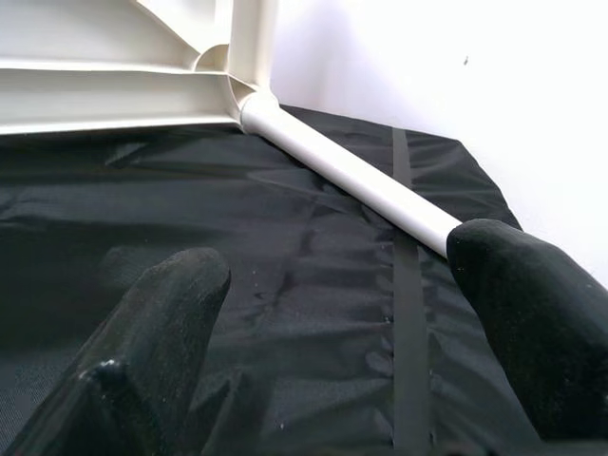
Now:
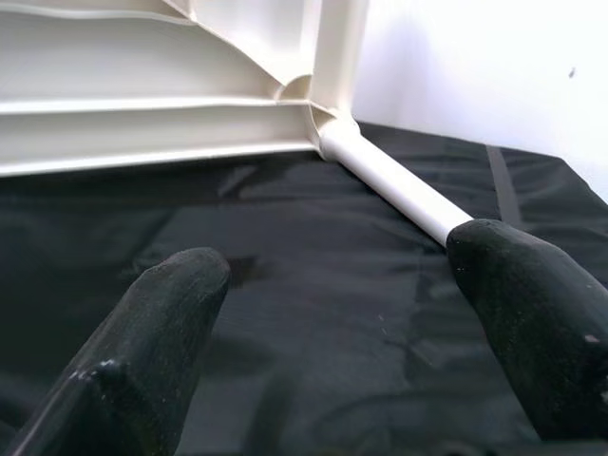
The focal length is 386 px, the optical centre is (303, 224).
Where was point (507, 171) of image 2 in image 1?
[408, 149]
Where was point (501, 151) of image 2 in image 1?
[405, 133]
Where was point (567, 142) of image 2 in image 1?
[464, 129]
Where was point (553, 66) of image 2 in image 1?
[452, 58]
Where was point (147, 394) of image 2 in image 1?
on the gripper
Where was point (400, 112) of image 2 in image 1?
[319, 94]
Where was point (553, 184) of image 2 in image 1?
[447, 161]
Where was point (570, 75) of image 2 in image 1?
[464, 63]
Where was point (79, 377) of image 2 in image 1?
on the gripper
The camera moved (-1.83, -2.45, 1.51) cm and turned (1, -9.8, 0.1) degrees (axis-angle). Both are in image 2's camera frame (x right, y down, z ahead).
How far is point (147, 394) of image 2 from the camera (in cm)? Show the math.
Match in image 1: it moves with the camera, so can't triangulate
Depth by eye ≈ 6.2 cm
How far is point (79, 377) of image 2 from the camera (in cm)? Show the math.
Match in image 1: it moves with the camera, so can't triangulate
Depth by eye ≈ 5.5 cm
